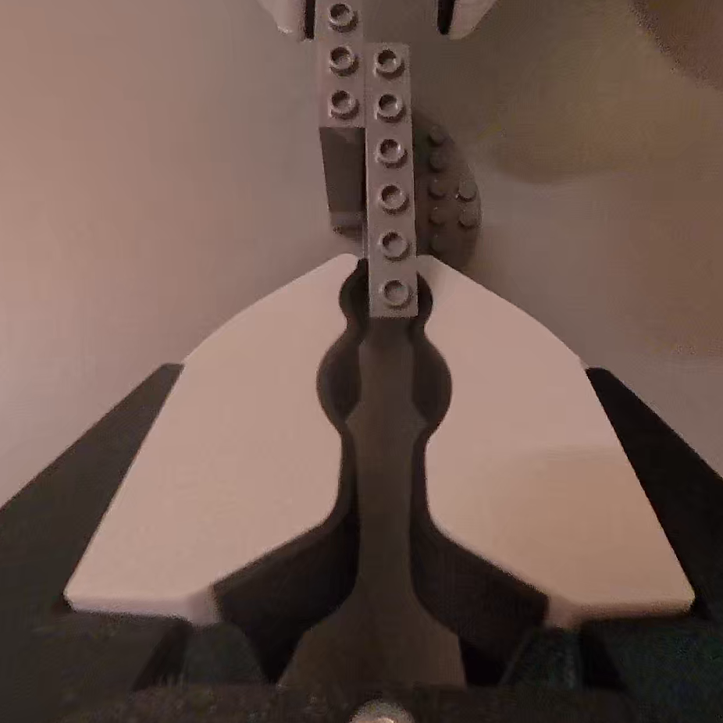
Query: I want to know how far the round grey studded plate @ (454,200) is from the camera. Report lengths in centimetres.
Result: 16.9 cm.
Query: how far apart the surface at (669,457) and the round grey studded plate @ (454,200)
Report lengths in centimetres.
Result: 10.6 cm.
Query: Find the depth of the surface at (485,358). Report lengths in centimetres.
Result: 9.6 cm.
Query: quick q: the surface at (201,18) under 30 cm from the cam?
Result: Yes.
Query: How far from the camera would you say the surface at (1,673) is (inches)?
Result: 2.4 in.
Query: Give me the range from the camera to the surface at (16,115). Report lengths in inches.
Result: 6.3 in.
